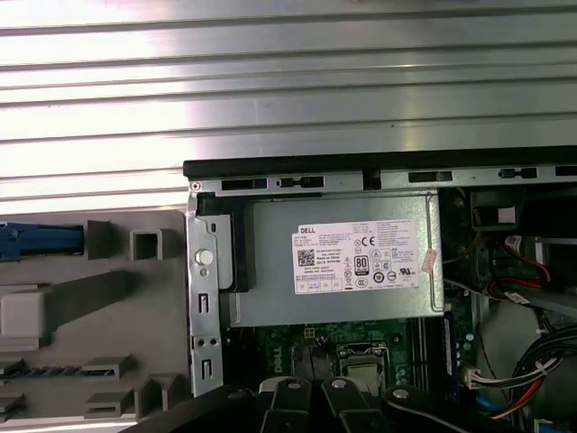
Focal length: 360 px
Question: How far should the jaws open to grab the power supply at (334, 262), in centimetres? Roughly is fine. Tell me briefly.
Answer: The power supply at (334, 262) measures 8 centimetres across.

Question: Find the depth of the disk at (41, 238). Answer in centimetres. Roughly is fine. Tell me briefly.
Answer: The range from the camera to the disk at (41, 238) is 28 centimetres.

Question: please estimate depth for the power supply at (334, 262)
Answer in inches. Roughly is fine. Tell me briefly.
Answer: The distance between the lens and the power supply at (334, 262) is 9 inches.

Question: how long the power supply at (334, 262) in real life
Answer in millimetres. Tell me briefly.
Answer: From one end to the other, the power supply at (334, 262) is roughly 110 millimetres.

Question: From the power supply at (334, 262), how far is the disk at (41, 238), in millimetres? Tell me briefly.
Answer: The power supply at (334, 262) and the disk at (41, 238) are 228 millimetres apart.

